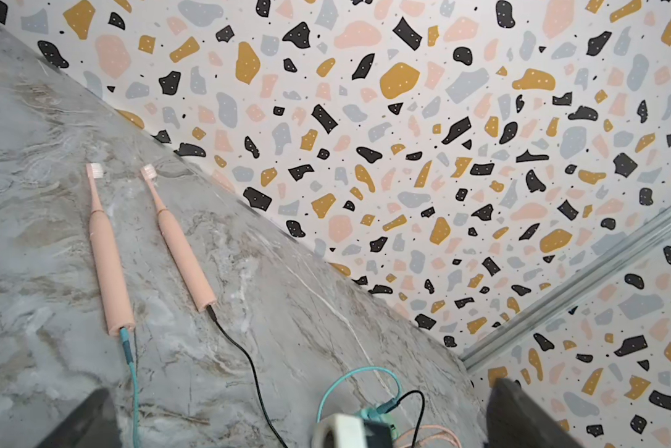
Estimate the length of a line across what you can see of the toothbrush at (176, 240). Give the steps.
Physical span ~ 20.5 cm
Edge pixels: (142, 168), (208, 307)
Apparent span = sqrt((208 - 142)**2 + (307 - 168)**2) = 154 px
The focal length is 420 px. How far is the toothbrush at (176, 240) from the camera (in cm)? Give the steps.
Distance = focal length * physical span / apparent span = 420 * 20.5 / 154 = 55.9 cm
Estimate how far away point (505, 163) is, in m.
0.790
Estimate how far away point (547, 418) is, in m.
0.078
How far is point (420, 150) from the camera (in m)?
0.765
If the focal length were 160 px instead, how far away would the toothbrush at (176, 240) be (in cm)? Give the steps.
Distance = focal length * physical span / apparent span = 160 * 20.5 / 154 = 21.3 cm
